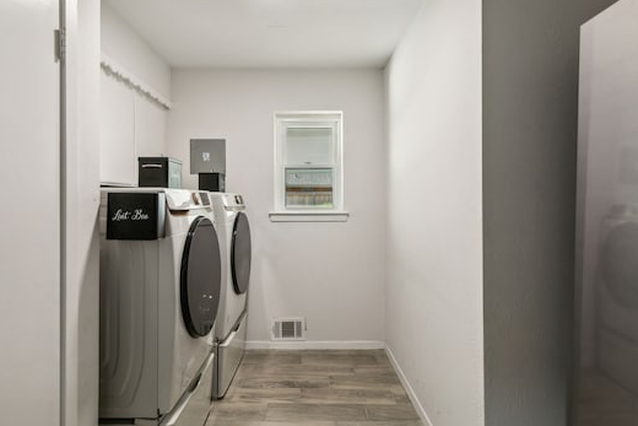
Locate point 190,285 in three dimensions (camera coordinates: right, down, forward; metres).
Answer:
(-0.54, 0.30, 1.57)

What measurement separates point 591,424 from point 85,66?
6.35 feet

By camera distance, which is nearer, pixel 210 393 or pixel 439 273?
pixel 439 273

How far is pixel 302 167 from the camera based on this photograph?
3348 millimetres

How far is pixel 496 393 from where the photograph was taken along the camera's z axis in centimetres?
142

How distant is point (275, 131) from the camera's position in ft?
10.6

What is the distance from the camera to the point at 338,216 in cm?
323

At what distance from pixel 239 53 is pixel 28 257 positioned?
2.24 meters

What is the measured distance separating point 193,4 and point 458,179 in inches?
68.1

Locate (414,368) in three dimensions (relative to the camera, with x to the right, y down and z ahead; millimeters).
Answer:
(579, 950, 2353)

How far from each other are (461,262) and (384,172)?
67.8 inches

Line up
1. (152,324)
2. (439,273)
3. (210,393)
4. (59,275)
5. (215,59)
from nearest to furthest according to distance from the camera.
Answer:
(59,275) → (152,324) → (439,273) → (210,393) → (215,59)

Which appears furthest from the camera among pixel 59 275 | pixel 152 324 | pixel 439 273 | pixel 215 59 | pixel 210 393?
pixel 215 59

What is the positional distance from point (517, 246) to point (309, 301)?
2.10 m

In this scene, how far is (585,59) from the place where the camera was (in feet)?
3.55

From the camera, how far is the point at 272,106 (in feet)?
10.4

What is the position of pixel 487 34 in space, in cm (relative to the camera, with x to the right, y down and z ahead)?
(63, -66, 139)

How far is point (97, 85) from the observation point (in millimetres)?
1339

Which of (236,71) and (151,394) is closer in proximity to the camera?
(151,394)

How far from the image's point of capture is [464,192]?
5.13 feet

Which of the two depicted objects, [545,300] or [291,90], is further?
[291,90]

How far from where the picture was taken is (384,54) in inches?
113

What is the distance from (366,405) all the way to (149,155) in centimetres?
227
